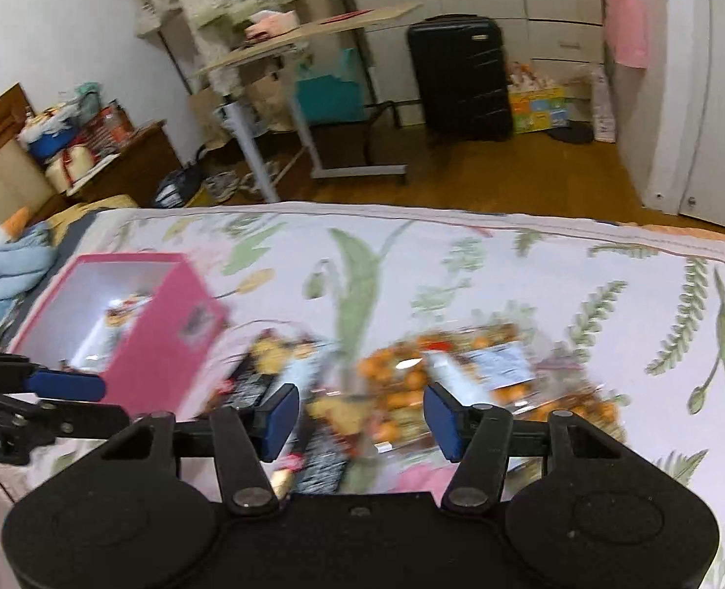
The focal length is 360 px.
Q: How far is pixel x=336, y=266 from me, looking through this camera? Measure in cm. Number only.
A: 43.2
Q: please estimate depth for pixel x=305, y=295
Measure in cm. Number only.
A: 41.4
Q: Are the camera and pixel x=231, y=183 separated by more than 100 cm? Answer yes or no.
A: yes
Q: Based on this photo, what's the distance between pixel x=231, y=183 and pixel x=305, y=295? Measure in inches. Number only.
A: 53.7
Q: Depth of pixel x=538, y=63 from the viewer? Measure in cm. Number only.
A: 119.9
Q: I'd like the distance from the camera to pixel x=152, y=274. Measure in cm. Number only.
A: 40.8
